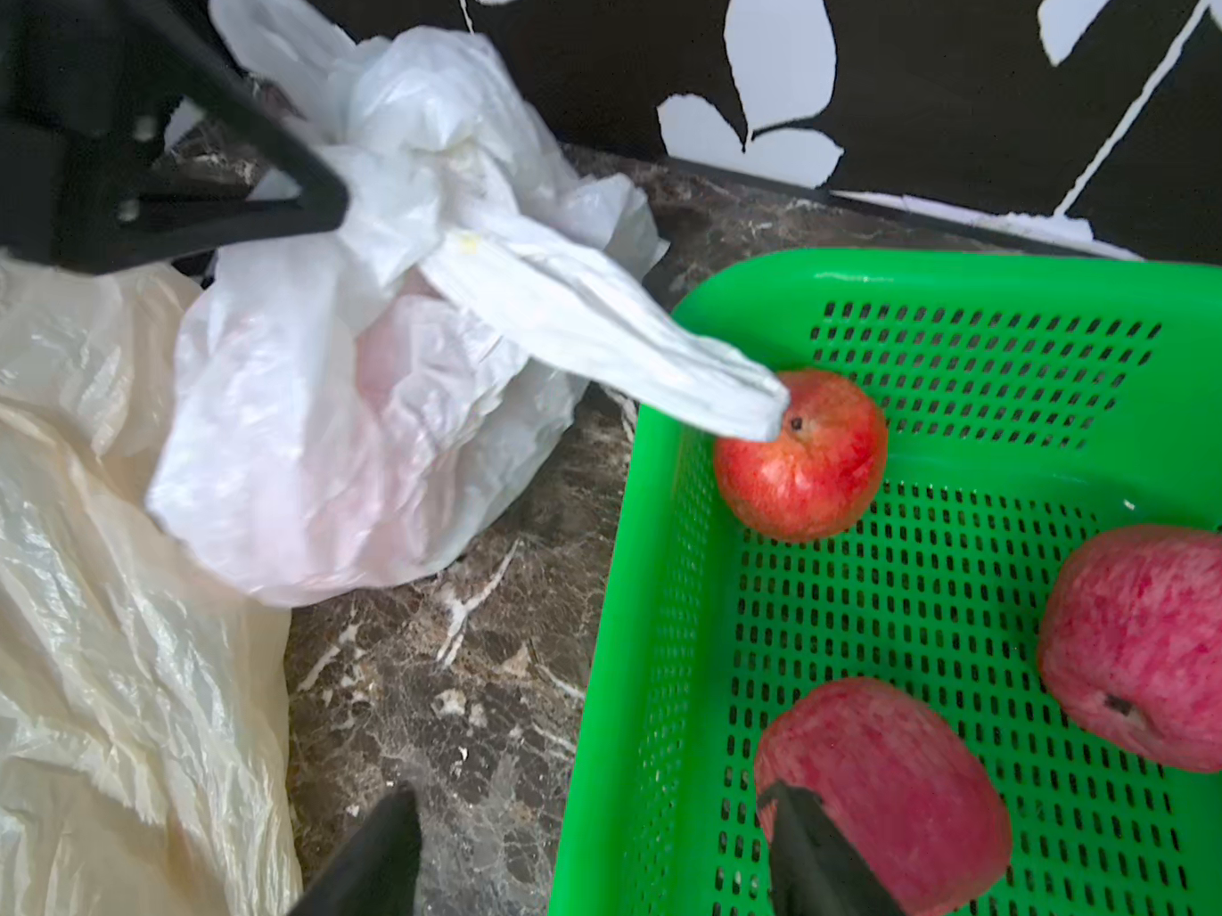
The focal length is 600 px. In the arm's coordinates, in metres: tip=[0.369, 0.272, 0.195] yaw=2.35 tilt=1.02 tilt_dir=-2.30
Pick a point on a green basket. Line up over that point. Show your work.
Green basket: at (1033, 275)
Spot straight below the gripper: (636, 849)
Error right in the image ~ 0.165 m
Error up in the image ~ 0.183 m
Image right, in the arm's axes = (cos(yaw), sin(yaw)) = (cos(2.35), sin(2.35)) = (-0.703, 0.711)
Image up, in the arm's axes = (-sin(yaw), cos(yaw)) = (-0.711, -0.703)
Move = error right * image right + error up * image up = 0.165 * (-0.703, 0.711) + 0.183 * (-0.711, -0.703) = (-0.246, -0.011) m
Goal = tip + move = (0.369, 0.272) + (-0.246, -0.011) = (0.123, 0.261) m
Distance to move = sqrt((-0.246)**2 + (-0.011)**2) = 0.246 m
Lined up already (within 0.02 m)? 0.246 >= 0.02, so no
